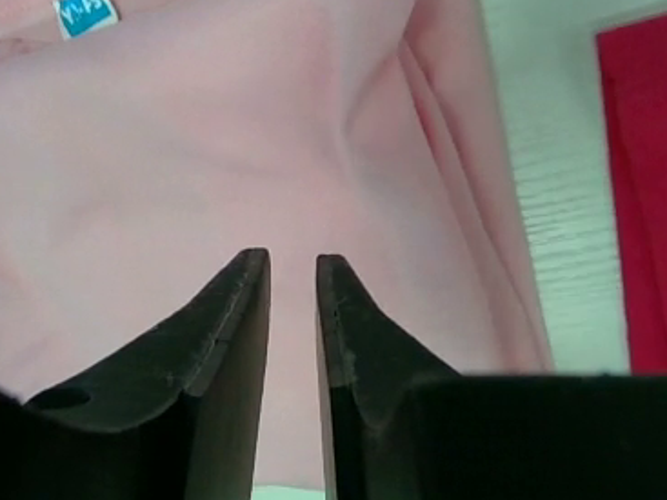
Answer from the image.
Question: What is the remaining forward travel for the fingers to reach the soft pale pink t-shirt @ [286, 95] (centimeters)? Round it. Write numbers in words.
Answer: Seven centimetres

